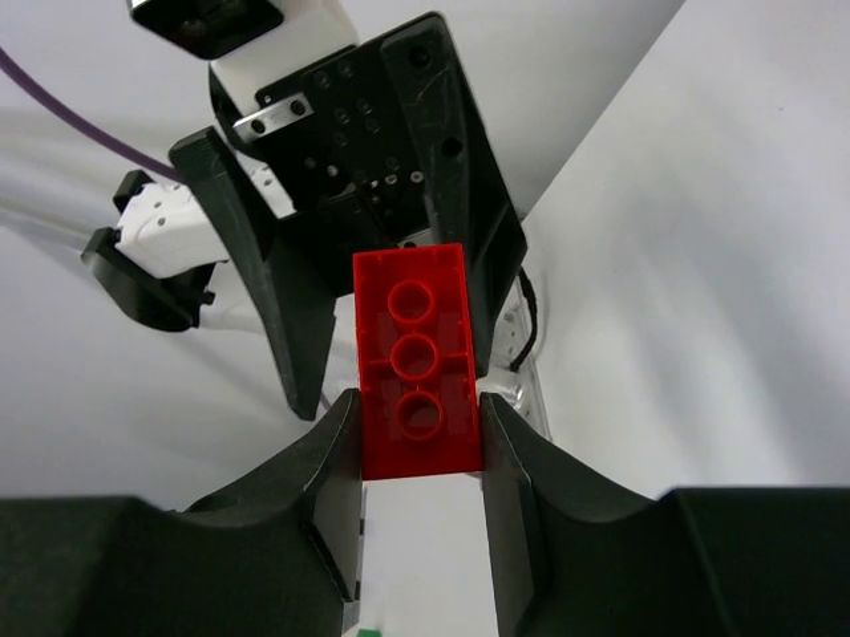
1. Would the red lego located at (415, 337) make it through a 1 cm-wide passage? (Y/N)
N
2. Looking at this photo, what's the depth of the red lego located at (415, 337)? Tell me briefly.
Close to 13.8 cm.
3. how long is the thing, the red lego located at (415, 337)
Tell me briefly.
About 6.2 cm, I think.
